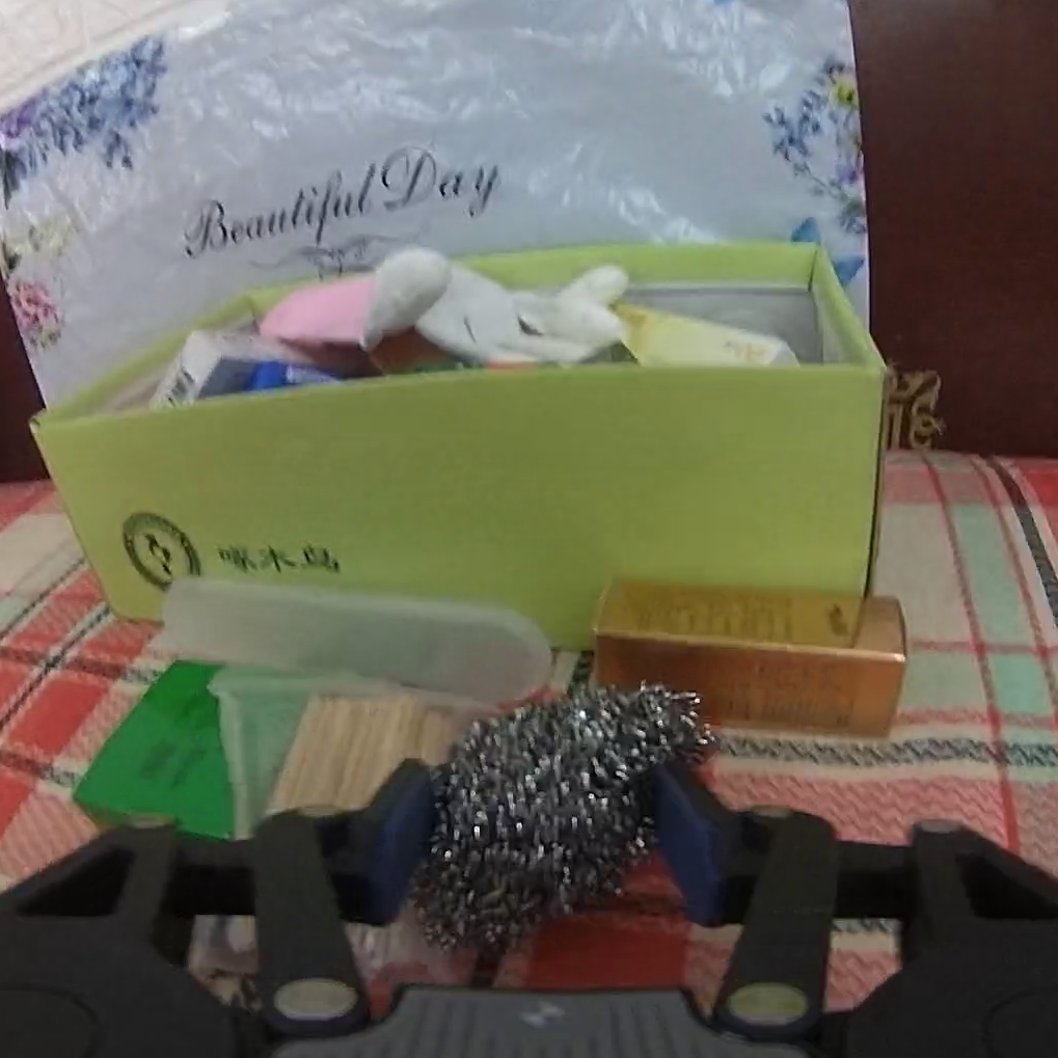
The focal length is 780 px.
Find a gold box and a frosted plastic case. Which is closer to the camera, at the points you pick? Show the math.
Gold box: pixel (745, 655), depth: about 18.8 cm
Frosted plastic case: pixel (352, 633), depth: about 23.2 cm
Depths: 18.8 < 23.2
Answer: gold box
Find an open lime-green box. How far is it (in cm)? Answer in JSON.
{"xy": [487, 479], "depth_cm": 20.3}
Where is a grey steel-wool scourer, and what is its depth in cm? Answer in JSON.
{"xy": [568, 780], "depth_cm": 13.4}
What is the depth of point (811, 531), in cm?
18.9
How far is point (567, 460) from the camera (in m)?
0.194
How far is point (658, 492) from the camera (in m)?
0.194
